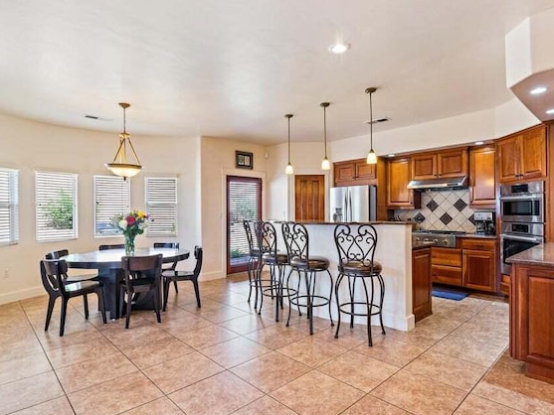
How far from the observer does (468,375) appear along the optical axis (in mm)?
2494

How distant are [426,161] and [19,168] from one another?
6.37m

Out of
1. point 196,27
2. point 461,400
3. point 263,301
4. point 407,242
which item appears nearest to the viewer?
point 461,400

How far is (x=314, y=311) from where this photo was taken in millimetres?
4079

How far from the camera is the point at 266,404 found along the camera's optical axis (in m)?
2.20

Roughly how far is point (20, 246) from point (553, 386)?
6.53m

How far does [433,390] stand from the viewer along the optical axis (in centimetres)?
230

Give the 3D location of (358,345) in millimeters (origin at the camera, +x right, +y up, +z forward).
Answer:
(782, -1317, 3118)

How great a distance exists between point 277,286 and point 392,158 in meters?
3.33

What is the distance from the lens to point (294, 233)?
3.93 meters

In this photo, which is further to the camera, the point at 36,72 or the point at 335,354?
the point at 36,72

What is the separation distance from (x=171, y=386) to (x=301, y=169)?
4.95 meters

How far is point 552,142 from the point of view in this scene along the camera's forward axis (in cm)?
379

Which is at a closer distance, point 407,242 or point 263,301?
point 407,242

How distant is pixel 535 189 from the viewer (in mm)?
3991

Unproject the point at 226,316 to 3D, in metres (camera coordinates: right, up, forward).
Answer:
(-0.62, -1.34, 4.07)

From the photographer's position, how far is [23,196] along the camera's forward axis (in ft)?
16.9

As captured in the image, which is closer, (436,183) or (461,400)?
(461,400)

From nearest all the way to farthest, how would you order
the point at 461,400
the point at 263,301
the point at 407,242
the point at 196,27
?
the point at 461,400 → the point at 196,27 → the point at 407,242 → the point at 263,301

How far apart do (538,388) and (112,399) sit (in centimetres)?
301

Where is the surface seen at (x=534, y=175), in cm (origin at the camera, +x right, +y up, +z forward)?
(322, 40, 400)

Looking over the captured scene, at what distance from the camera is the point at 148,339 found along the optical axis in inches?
133

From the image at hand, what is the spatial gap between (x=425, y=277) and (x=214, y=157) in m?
4.34
